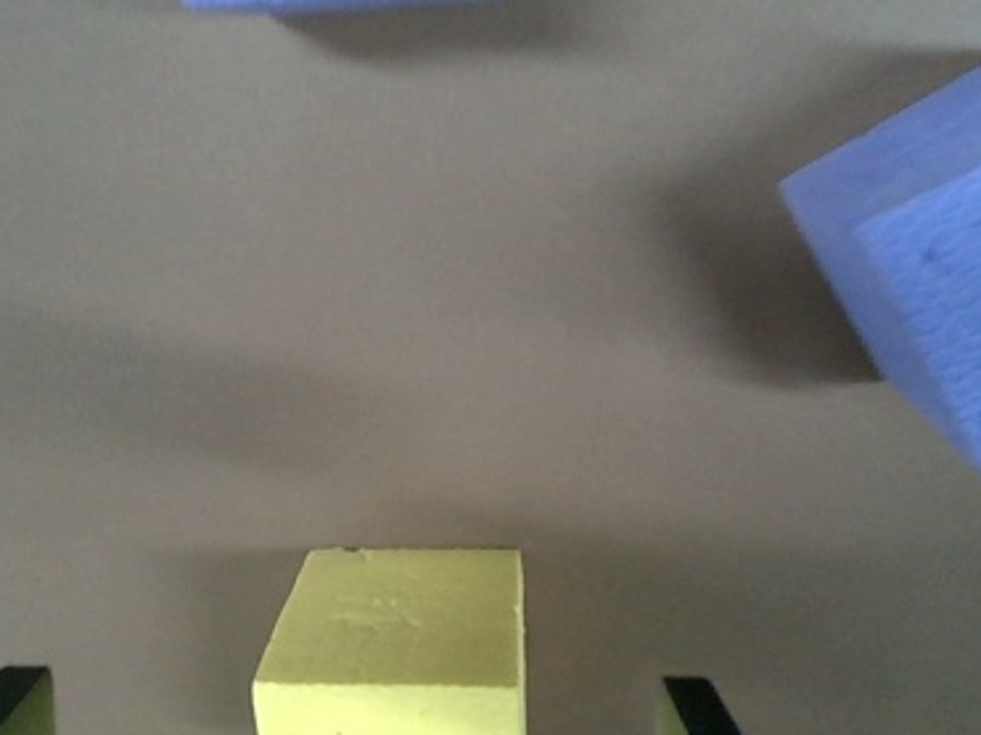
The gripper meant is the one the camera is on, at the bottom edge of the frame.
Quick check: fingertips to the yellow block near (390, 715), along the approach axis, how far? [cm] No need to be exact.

About 6 cm

